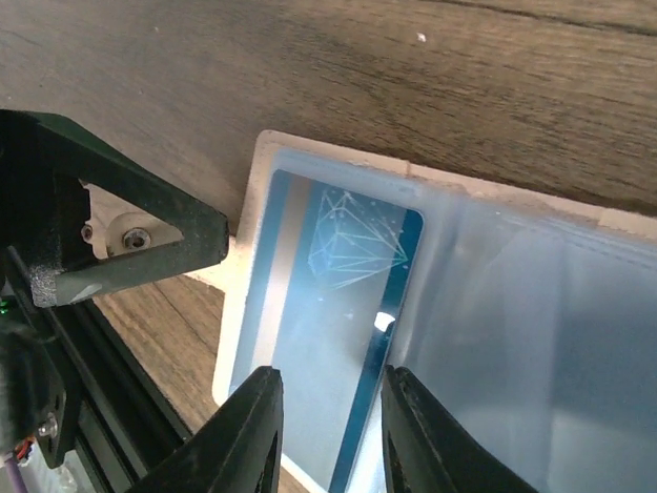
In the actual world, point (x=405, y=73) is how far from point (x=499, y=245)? 2.0 in
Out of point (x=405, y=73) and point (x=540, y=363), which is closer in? Point (x=540, y=363)
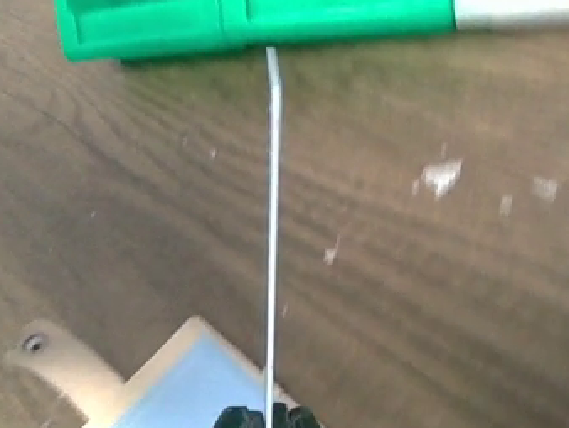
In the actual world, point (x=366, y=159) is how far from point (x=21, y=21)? 14.4 in
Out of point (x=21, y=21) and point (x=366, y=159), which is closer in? Point (x=366, y=159)
